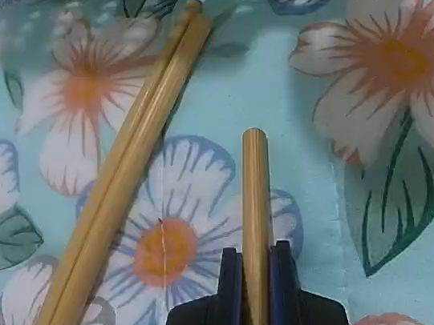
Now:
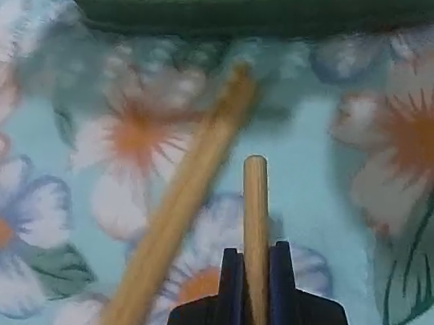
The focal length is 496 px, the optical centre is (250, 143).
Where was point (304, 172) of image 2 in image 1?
[263, 105]
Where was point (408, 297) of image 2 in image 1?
[388, 231]
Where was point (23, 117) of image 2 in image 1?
out of view
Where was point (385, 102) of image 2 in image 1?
[346, 26]
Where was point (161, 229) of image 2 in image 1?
[112, 179]
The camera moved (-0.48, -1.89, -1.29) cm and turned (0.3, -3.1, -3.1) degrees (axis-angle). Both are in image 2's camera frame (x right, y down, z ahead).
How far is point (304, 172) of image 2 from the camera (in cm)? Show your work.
In image 1: (263, 105)
Lens distortion: small
With the camera's turn undone = (263, 105) rotated by (-0.3, 3.1, 3.1) degrees = (292, 109)
Shift in y = 109 - 172 = -63 px
Pixels from centre = 109 - 143 = -34 px
Depth = (focal length * move down - pixels from centre * move ahead) / shift = (496 * (-1.89) - (-34) * (-1.29)) / (-63) = (-937.44 - 43.86) / (-63) = -981.3 / (-63) = 15.6 cm
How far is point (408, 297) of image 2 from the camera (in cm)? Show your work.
In image 1: (388, 231)
Lens distortion: too large to triangulate
Depth ~ 12.5 cm
